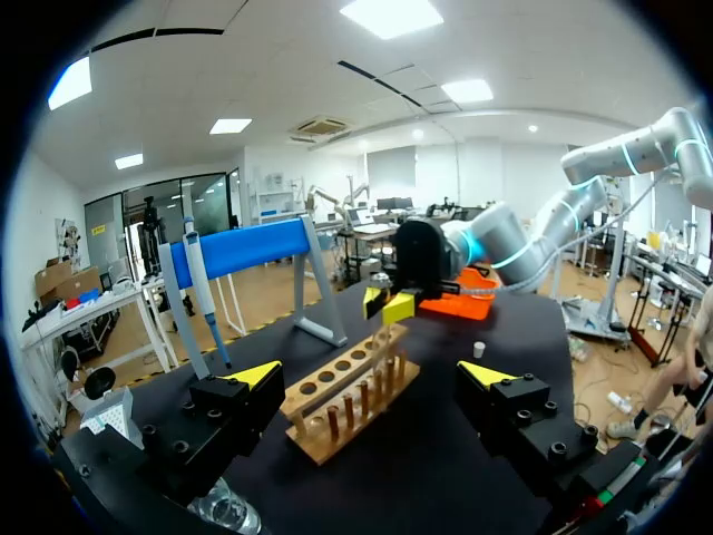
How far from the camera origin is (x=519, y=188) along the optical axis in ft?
13.13

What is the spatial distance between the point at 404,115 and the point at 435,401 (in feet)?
14.18

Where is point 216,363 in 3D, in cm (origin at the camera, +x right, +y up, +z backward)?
(-32.7, -18.3, -41.1)

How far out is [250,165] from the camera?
13.321 feet

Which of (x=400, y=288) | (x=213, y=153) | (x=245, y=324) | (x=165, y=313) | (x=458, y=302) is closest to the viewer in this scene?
(x=400, y=288)

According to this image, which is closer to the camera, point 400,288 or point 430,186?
point 400,288

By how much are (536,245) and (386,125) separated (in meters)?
4.36

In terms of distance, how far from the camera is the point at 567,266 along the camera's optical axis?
326.3 cm

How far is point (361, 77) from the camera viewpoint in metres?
2.01

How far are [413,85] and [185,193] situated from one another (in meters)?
5.19

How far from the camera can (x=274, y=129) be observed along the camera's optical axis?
3407 millimetres

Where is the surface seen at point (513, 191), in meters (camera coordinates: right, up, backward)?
(3.074, 1.871, -4.109)

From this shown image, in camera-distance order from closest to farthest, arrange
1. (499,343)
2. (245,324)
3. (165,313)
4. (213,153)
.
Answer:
(499,343), (245,324), (165,313), (213,153)

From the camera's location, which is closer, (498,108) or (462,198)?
(498,108)

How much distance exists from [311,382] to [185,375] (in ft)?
1.12

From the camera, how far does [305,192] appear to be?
5.12 meters

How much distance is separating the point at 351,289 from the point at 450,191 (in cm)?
511.9

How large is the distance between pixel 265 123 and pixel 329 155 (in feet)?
8.52

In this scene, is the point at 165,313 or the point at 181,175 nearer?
the point at 165,313

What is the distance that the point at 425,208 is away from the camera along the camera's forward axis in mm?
5558

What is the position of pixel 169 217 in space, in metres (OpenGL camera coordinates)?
(-4.523, 1.398, -3.849)

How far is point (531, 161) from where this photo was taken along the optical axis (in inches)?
142.84

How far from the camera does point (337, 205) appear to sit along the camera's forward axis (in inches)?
114.46
